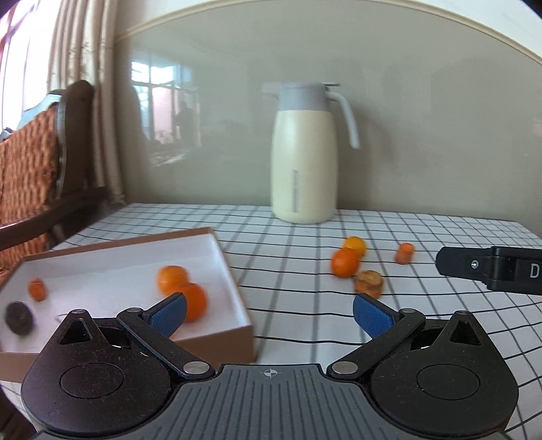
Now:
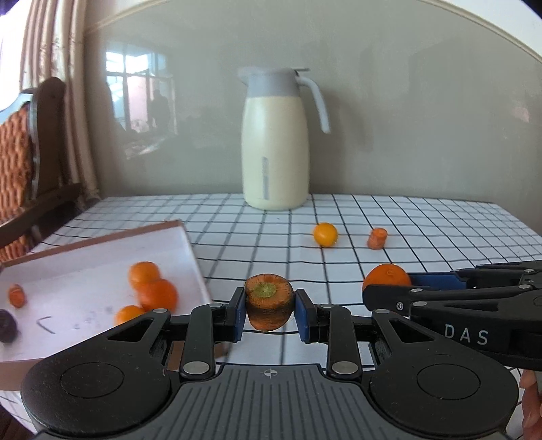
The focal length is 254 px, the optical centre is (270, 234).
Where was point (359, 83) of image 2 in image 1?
[386, 100]
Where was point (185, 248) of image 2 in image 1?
[214, 255]
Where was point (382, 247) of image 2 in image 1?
[409, 262]
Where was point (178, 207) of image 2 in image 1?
[205, 216]
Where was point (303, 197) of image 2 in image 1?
[330, 212]
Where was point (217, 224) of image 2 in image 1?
[245, 235]
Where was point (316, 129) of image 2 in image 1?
[345, 144]
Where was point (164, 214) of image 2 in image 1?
[191, 222]
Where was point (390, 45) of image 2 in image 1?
[415, 62]
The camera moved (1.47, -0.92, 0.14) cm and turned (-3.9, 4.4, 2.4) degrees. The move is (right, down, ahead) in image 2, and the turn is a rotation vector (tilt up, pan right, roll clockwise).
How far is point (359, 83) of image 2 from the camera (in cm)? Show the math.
Same point in image 1: (386, 100)
Lens distortion: too large to triangulate
Depth by eye ≈ 47.8 cm
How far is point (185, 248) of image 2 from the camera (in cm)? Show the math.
Same point in image 1: (214, 255)
Lens distortion: small
Corrected for the turn = (214, 255) rotated by (3.9, -4.4, -2.4) degrees = (194, 241)
Parallax in x = 194 - 185 = 9 px, too small to triangulate
Depth by eye ≈ 34.7 cm
